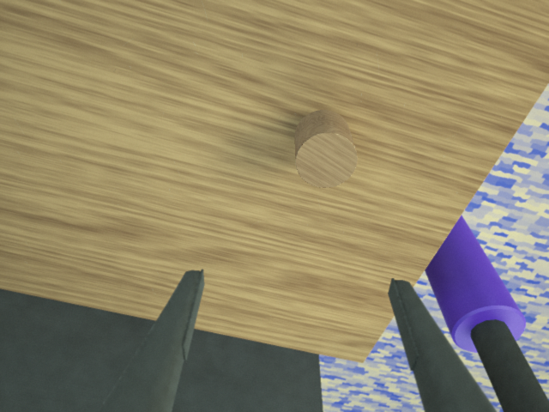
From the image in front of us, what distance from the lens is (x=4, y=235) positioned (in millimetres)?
479

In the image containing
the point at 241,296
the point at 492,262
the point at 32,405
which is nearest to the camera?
the point at 241,296

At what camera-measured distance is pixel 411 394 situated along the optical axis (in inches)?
80.75

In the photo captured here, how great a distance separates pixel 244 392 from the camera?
716mm

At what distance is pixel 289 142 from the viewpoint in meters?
0.404

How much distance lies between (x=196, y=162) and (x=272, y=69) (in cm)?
12.2

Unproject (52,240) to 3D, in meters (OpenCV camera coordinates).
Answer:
(-0.259, 0.041, 0.481)

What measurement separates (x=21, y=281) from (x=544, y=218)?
1570mm

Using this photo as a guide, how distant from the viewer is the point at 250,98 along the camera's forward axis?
0.380 m

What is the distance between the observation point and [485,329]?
1.643 ft

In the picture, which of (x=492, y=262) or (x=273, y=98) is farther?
(x=492, y=262)

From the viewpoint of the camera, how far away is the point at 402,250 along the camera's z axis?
1.561 feet

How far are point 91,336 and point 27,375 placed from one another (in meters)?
0.109

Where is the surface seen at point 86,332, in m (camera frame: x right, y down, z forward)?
(-0.331, 0.223, 0.724)

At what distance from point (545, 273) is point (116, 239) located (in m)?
1.670

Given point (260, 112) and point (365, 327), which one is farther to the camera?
point (365, 327)

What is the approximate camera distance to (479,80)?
366mm
